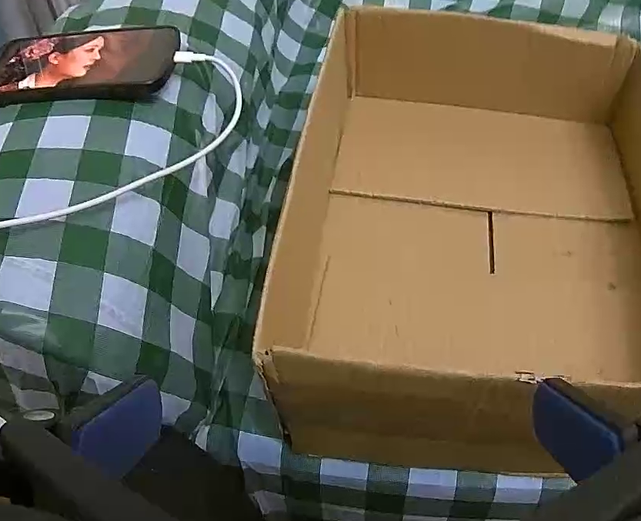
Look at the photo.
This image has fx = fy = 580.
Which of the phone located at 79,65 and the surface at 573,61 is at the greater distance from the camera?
surface at 573,61
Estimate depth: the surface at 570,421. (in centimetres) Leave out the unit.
11.1
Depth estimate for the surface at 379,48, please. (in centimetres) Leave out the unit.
49.7
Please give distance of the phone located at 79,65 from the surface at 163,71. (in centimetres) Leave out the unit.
7.0
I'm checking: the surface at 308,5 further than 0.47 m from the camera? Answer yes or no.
yes
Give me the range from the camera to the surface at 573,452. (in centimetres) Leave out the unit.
10.8
